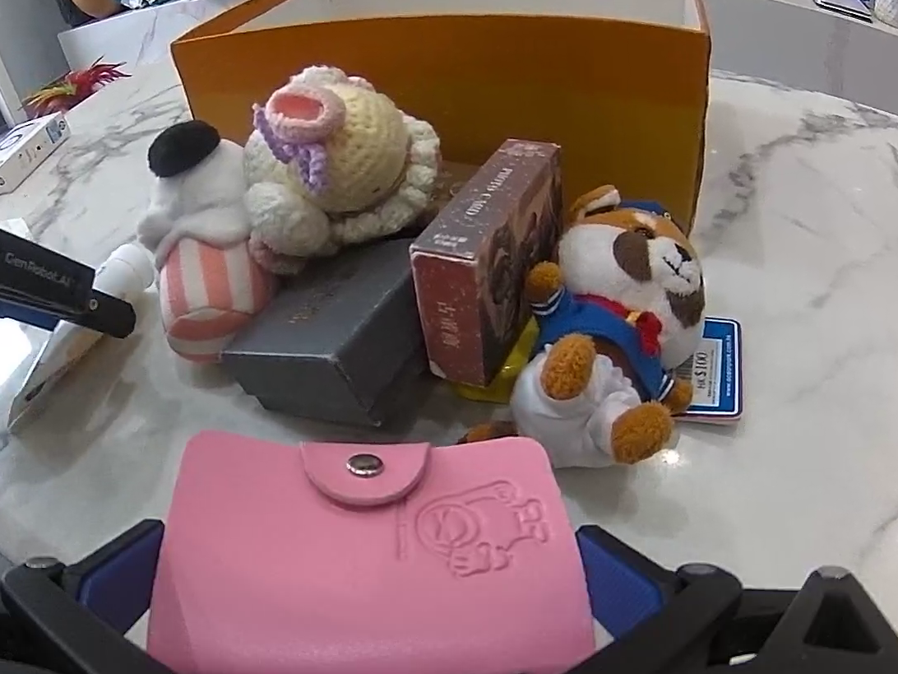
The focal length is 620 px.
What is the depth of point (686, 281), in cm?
19.8
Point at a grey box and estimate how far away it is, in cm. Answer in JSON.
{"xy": [335, 349], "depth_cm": 19.9}
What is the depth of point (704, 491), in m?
0.196
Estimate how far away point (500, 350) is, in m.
0.214
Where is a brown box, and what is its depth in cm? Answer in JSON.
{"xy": [472, 259], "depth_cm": 18.0}
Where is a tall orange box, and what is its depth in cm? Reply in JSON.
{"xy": [586, 52], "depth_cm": 23.0}
